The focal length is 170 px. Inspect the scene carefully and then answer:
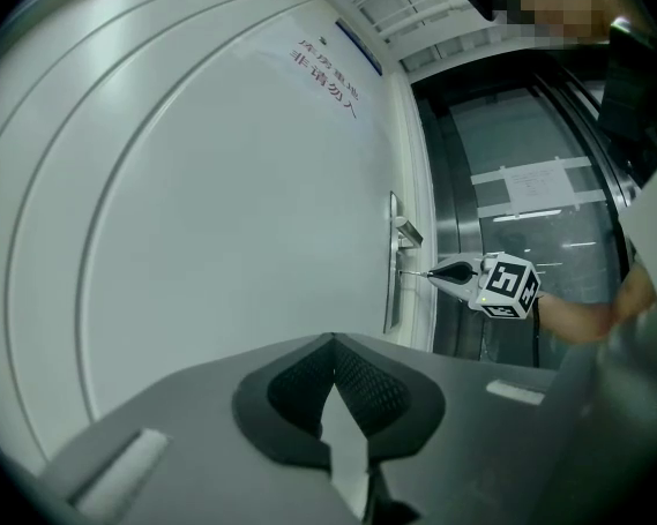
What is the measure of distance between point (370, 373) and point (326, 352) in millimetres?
31

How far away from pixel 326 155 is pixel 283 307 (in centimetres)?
22.8

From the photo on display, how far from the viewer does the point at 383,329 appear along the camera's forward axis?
352 mm

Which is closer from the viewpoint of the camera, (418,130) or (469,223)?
(418,130)

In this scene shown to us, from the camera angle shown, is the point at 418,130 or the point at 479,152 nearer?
the point at 418,130

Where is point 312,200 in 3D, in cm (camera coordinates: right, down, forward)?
(-2.2, -8.3, 22.3)

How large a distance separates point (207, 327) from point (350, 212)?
24.8 cm

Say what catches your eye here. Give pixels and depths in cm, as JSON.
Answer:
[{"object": "plate", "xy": [394, 263], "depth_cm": 37.3}, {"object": "key", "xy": [415, 272], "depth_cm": 40.1}]

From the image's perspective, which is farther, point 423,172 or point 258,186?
point 423,172

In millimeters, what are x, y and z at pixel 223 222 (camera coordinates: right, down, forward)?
(-99, -37, 148)

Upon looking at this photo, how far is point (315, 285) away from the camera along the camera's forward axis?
0.742 feet

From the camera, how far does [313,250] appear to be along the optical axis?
224 mm

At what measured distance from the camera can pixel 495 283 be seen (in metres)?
0.204

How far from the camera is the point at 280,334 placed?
0.188 metres

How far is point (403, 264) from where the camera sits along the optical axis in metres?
0.406

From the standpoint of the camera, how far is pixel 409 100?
56.1 cm

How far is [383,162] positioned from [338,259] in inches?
11.89

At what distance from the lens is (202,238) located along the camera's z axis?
136 millimetres
